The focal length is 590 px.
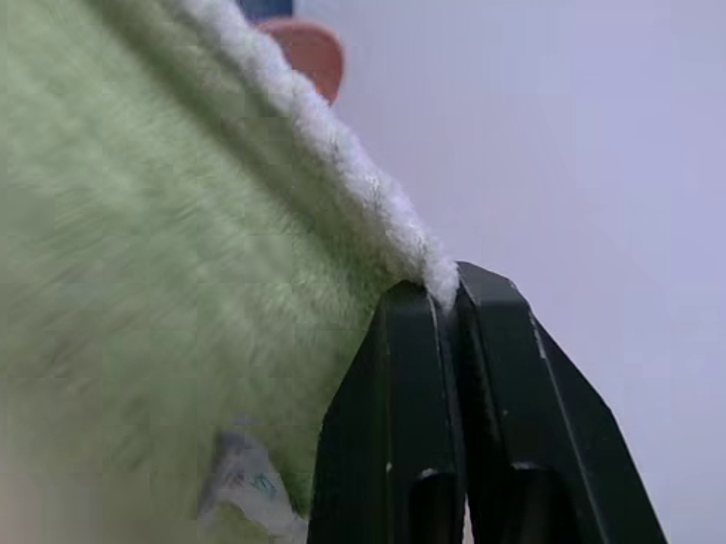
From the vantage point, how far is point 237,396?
0.381ft

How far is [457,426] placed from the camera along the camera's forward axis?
64 millimetres

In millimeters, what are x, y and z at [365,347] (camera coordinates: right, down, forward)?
(0, 9, 74)

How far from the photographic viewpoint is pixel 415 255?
83mm

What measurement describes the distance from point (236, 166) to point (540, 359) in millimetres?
63

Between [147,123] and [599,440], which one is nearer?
[599,440]

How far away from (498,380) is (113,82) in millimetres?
87

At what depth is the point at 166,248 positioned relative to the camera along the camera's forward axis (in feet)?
0.367

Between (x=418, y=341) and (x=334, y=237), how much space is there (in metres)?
0.034

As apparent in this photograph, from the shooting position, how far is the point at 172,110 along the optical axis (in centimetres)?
10.6

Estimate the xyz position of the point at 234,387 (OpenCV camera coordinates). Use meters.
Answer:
(-0.025, 0.023, 0.116)

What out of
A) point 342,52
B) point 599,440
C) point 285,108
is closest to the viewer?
point 599,440

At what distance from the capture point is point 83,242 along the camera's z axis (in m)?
0.115

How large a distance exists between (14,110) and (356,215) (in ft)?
0.234

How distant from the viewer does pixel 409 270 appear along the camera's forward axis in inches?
3.30

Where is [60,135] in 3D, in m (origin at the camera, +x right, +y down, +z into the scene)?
(-0.057, -0.026, 0.110)

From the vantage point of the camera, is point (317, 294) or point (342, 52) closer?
point (317, 294)

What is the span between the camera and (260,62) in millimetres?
87

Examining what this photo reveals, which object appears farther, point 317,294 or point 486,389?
point 317,294

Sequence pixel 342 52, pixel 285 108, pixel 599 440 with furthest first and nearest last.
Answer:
1. pixel 342 52
2. pixel 285 108
3. pixel 599 440

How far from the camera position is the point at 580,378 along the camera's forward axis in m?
0.070

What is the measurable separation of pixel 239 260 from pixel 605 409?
0.068 metres
